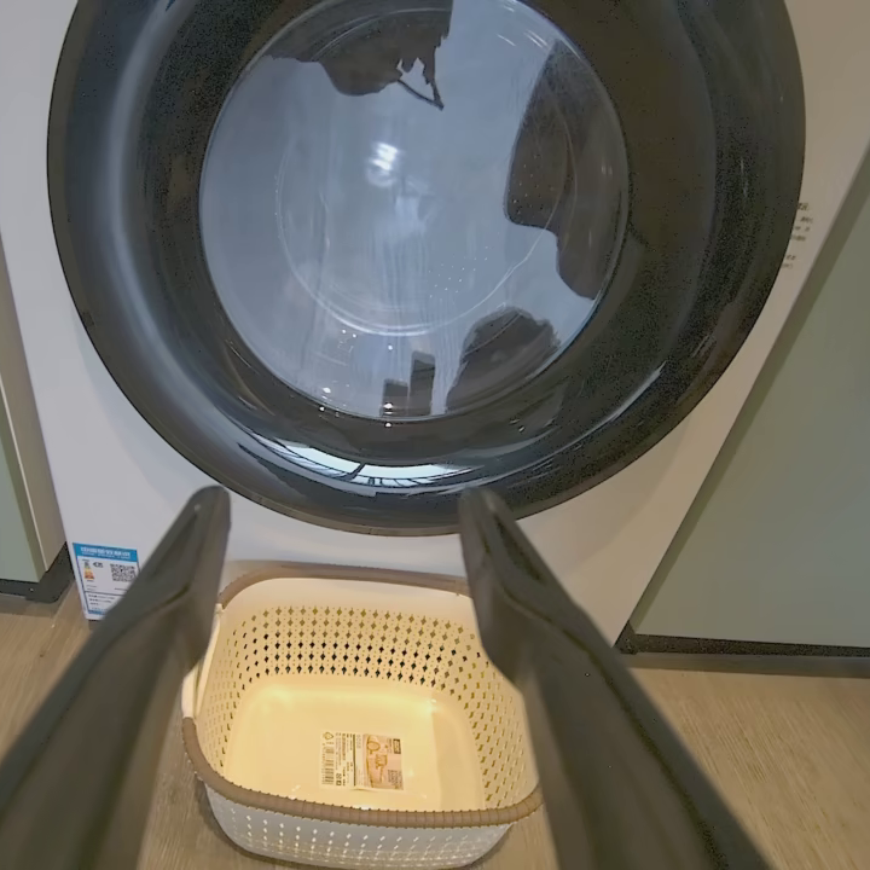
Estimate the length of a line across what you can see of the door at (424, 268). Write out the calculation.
True span ≈ 46.9 cm
Endpoints: (63, 268), (778, 268)
Span in the image = 778 − 63 = 715 px
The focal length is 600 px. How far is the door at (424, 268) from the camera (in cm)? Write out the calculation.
Distance = focal length × true span ÷ span in the image = 600 × 46.9 ÷ 715 = 39.4 cm
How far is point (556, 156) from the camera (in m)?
0.382
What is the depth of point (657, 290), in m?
0.399
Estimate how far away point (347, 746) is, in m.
0.584
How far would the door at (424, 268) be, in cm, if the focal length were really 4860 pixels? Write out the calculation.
Distance = focal length × true span ÷ span in the image = 4860 × 46.9 ÷ 715 = 318.8 cm
